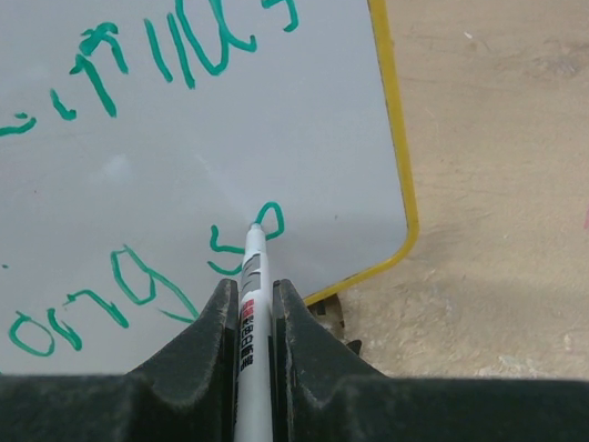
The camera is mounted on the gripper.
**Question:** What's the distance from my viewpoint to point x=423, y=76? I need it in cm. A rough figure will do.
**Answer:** 34

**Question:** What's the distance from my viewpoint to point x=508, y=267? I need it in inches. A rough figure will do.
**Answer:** 10

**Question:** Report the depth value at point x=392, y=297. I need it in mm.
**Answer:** 259

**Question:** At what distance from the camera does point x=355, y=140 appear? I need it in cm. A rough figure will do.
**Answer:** 17

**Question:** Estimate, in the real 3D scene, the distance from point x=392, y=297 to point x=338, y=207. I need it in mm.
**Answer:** 88

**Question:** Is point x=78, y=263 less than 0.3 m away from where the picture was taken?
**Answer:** Yes.

